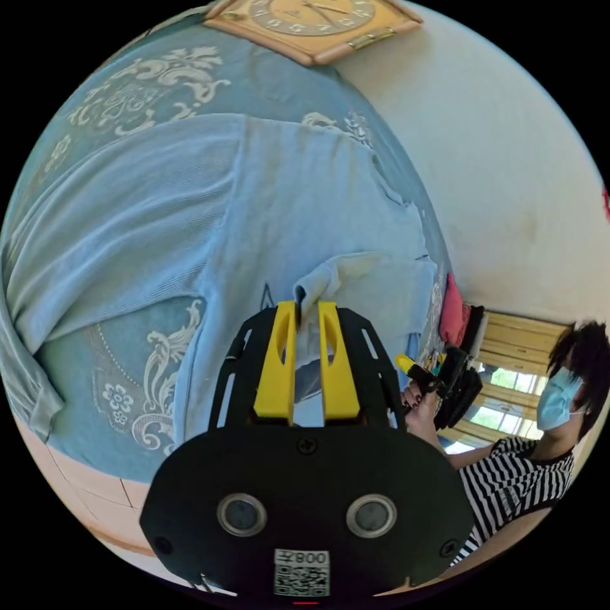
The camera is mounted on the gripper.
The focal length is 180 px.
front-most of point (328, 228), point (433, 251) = point (328, 228)
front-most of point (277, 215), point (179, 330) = point (179, 330)
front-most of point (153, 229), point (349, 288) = point (153, 229)
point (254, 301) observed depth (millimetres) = 191
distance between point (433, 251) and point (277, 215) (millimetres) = 655
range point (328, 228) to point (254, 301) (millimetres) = 147
